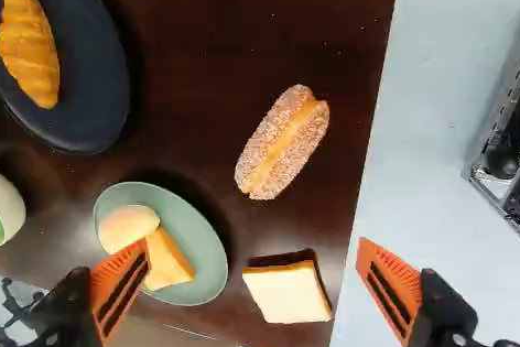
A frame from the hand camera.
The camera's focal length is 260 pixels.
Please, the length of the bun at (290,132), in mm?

119 mm

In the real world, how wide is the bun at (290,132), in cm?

5.7 cm

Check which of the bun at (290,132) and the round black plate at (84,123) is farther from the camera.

the round black plate

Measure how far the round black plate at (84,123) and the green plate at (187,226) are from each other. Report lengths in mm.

208 mm

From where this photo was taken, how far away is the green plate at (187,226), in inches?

16.0 in

